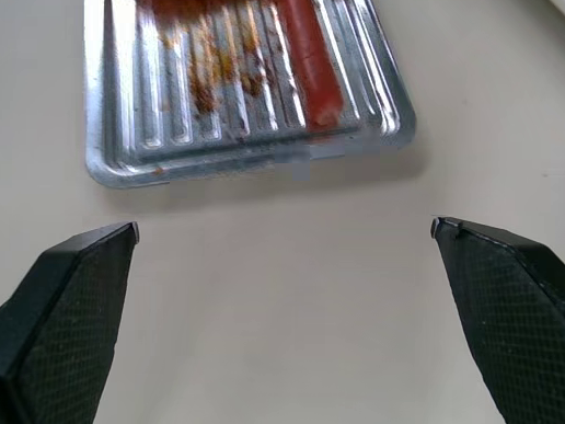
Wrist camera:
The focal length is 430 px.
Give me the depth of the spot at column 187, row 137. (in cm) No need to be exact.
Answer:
18 centimetres.
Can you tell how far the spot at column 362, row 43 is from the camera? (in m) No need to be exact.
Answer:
0.20 metres.
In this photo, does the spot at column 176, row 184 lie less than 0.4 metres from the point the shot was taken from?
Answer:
Yes.
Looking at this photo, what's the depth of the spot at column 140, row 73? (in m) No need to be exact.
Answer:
0.20 metres.
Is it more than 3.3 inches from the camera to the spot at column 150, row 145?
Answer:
Yes.
